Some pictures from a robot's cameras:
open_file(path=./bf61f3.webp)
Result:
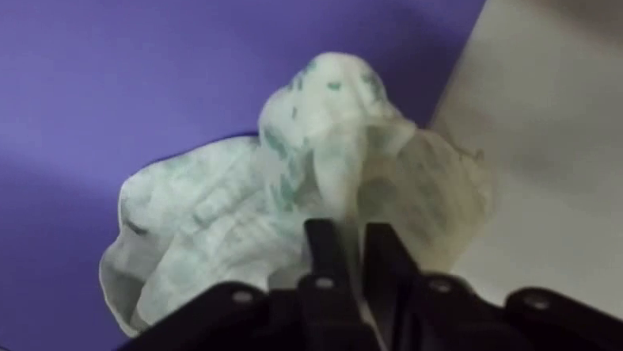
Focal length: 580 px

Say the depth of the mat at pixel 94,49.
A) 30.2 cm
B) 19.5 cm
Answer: A) 30.2 cm
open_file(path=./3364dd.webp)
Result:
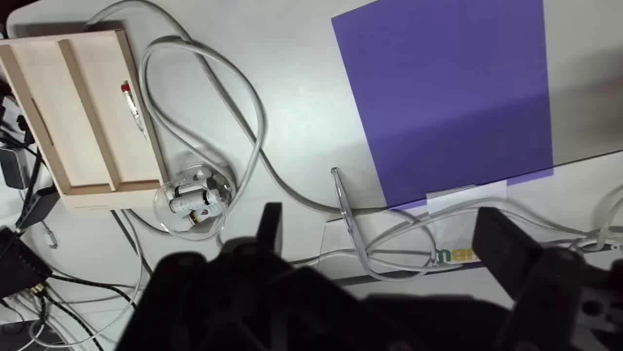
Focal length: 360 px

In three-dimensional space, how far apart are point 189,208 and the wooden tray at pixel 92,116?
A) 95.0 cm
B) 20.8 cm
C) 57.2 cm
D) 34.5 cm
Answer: B) 20.8 cm
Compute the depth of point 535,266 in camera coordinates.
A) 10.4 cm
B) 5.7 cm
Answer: A) 10.4 cm
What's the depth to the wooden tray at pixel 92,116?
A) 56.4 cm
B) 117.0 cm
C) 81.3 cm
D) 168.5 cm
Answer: A) 56.4 cm
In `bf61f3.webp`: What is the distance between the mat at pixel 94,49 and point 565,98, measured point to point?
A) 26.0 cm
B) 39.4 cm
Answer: A) 26.0 cm
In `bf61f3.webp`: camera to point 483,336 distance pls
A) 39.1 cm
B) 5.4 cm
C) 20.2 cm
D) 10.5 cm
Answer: D) 10.5 cm
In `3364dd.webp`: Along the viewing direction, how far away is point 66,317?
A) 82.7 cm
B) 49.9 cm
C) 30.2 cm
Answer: A) 82.7 cm
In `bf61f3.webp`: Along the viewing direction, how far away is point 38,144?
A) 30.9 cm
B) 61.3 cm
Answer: A) 30.9 cm
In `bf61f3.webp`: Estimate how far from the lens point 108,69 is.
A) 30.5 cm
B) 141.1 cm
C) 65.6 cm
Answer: A) 30.5 cm
